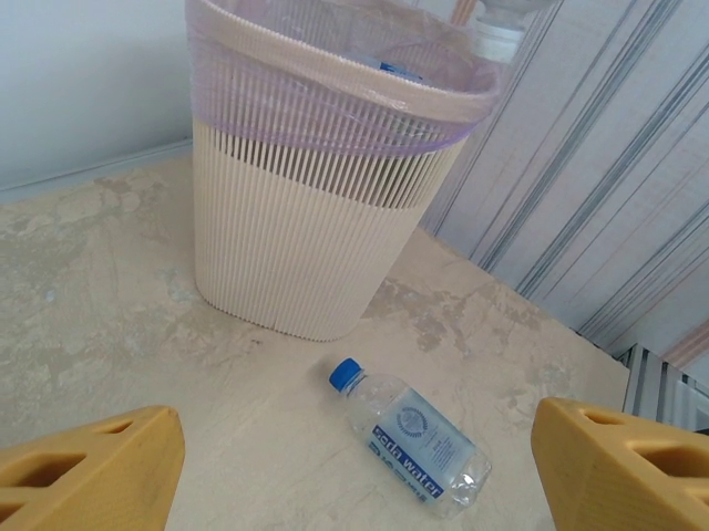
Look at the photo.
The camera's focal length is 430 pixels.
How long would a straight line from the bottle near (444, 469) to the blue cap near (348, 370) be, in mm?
roughly 122 mm
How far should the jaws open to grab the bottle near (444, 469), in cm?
About 6.5 cm across.
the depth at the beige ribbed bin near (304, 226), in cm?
About 36.3 cm from the camera.
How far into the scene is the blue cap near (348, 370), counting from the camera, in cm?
Roughly 41.7 cm from the viewpoint.
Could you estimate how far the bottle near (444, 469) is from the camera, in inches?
About 14.1 in from the camera.
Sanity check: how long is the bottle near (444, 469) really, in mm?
Maybe 163 mm.
